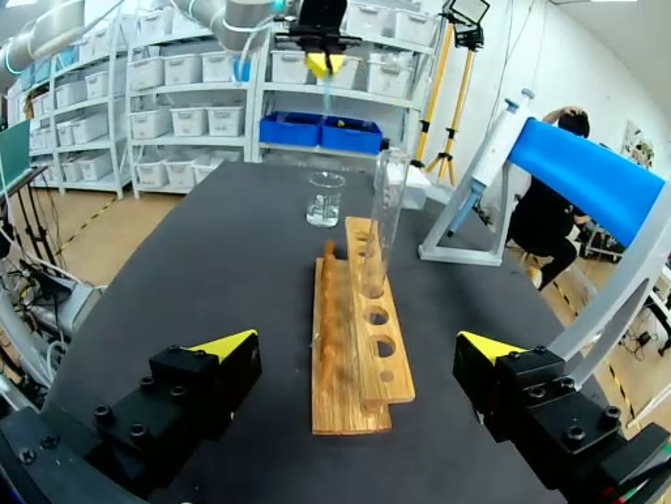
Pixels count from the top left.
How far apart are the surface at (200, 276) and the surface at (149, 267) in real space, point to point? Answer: Looks like 0.092 metres.
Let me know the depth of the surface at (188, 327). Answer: 0.279 metres.
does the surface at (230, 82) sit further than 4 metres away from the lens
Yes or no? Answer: No.
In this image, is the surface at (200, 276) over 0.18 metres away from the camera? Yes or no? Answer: Yes.
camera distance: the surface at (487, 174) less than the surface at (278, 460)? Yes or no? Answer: No.
